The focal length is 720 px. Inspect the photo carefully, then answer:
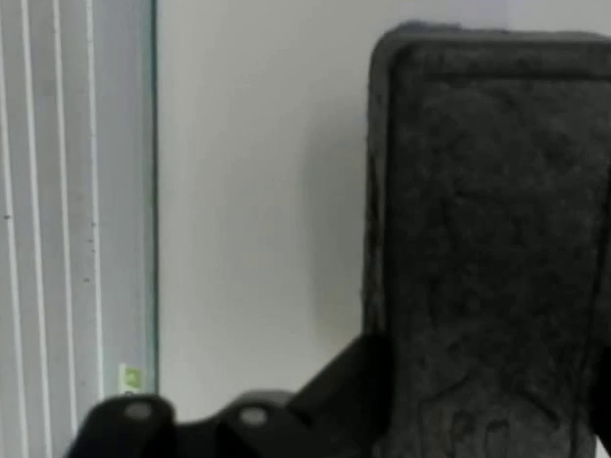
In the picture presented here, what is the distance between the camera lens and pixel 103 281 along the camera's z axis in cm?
32.0

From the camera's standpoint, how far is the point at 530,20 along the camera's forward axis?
241 millimetres

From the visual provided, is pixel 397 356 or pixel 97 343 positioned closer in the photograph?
pixel 397 356

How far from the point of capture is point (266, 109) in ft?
0.917

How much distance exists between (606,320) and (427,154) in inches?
2.00

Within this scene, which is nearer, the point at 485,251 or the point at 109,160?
the point at 485,251

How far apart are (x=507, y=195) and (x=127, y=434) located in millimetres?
81

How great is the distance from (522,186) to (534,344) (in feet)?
0.110

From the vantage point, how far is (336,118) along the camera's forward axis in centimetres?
26.6

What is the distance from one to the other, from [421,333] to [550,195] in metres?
0.037

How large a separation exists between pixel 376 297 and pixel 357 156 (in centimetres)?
12.5

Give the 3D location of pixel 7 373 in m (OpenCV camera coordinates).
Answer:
(-0.118, 0.058, 0.289)

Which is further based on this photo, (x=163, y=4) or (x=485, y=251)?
(x=163, y=4)

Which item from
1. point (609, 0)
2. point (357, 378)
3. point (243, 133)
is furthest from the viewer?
point (243, 133)

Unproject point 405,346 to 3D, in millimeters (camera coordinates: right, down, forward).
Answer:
(21, 25, 147)

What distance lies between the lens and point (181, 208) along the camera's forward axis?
1.010ft

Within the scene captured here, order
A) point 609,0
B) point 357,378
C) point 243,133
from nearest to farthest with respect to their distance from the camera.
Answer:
1. point 357,378
2. point 609,0
3. point 243,133

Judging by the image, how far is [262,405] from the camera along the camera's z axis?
0.393 feet

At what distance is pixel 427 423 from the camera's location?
0.151 metres

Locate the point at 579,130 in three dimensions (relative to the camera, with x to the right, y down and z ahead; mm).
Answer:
(51, -18, 133)

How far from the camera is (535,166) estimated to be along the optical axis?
0.135 metres

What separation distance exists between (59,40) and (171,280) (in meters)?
0.106

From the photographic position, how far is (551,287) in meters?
0.141
